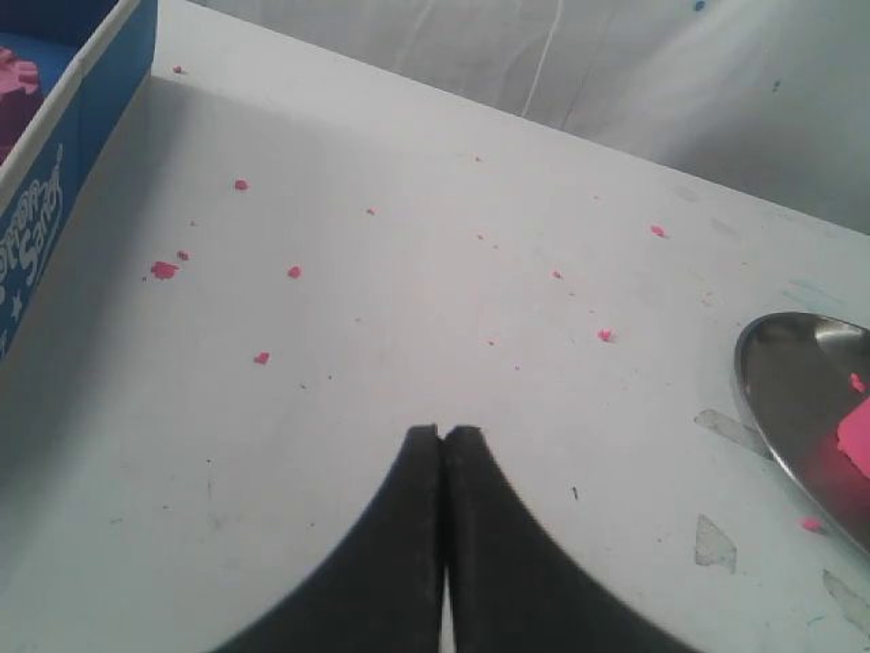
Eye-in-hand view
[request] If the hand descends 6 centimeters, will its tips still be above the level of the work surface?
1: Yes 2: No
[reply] 1
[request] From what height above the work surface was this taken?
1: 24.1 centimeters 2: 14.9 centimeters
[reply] 1
